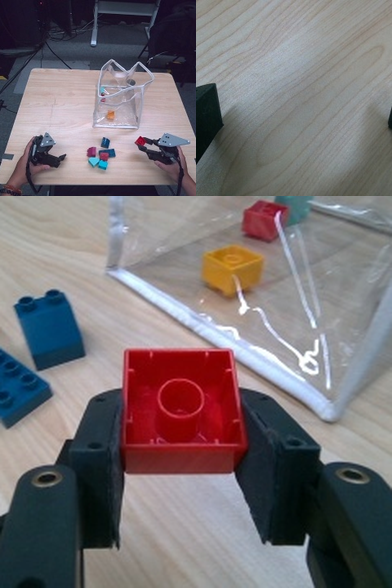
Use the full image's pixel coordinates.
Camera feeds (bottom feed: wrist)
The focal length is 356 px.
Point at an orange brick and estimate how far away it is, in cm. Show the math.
Position in the image: (231, 267)
Endpoints: (203, 261), (260, 280)
Apparent size = √((260 − 203)² + (280 − 261)²) = 60 px
Real size ≈ 4.5 cm
Depth = focal length × real size / apparent size = 356 × 4.5 / 60 = 26.7 cm
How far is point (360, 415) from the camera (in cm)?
19.0
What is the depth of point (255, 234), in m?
0.325
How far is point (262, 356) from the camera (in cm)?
21.3
